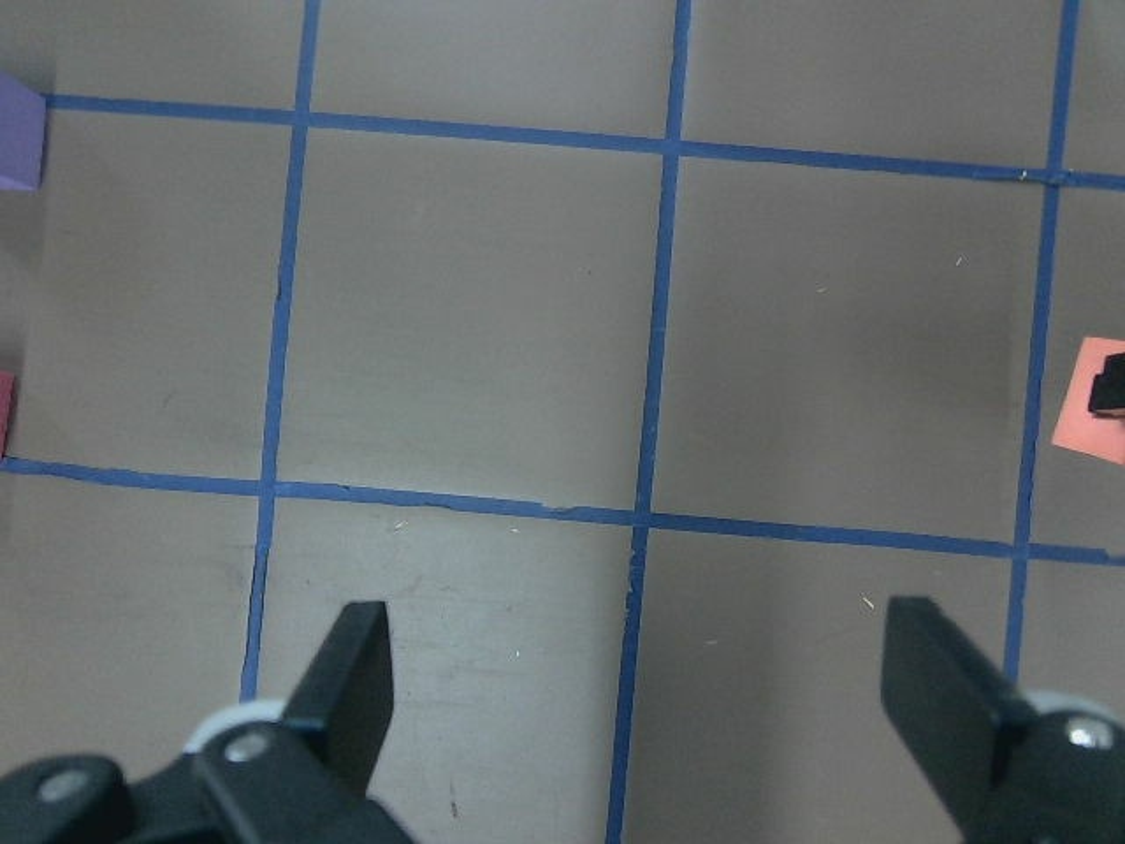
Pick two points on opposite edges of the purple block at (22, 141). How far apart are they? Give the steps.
Real size ≈ 6.2 cm
Edge pixels: (22, 87), (22, 189)
Size in pixels = 189 - 87 = 102 px
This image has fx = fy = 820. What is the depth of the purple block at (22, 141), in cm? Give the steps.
Distance from the camera = focal length × real size / size in pixels = 820 × 6.2 / 102 = 49.8 cm
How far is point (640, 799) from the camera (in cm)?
51.9
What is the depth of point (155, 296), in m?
0.53
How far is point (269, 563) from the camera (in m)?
0.52
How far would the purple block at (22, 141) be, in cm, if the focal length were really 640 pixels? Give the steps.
Distance from the camera = focal length × real size / size in pixels = 640 × 6.2 / 102 = 38.9 cm
